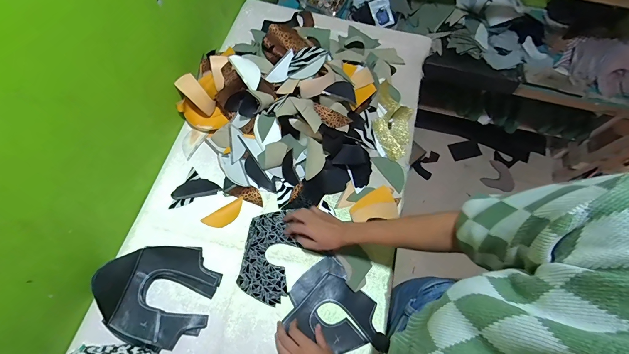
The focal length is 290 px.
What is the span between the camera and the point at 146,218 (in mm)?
672

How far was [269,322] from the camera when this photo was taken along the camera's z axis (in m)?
0.604

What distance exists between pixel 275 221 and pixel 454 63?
2.754ft

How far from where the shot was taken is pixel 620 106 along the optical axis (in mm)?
970

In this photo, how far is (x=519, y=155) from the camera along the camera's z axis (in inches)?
62.73

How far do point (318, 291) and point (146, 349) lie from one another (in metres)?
0.344

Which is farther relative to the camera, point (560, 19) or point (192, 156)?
point (560, 19)

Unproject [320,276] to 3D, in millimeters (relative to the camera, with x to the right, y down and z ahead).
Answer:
(13, 218, 642)

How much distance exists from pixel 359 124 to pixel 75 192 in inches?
24.15

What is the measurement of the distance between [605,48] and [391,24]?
2.377ft

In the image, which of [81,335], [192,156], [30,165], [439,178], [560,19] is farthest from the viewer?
[439,178]

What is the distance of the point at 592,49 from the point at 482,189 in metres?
0.707

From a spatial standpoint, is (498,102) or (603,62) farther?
(498,102)

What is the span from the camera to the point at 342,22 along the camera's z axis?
0.921m

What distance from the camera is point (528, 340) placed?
0.639ft

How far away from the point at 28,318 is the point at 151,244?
0.724 ft

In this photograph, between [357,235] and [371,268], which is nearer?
[357,235]

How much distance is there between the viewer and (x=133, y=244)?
2.121 feet

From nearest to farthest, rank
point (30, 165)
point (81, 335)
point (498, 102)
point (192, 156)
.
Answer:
point (30, 165) → point (81, 335) → point (192, 156) → point (498, 102)

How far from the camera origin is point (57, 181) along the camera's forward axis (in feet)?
1.529

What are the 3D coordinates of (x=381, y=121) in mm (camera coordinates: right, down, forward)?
(183, -152, 806)

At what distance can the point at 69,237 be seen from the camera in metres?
0.512

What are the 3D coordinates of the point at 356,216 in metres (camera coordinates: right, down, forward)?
(0.100, 0.095, 0.705)
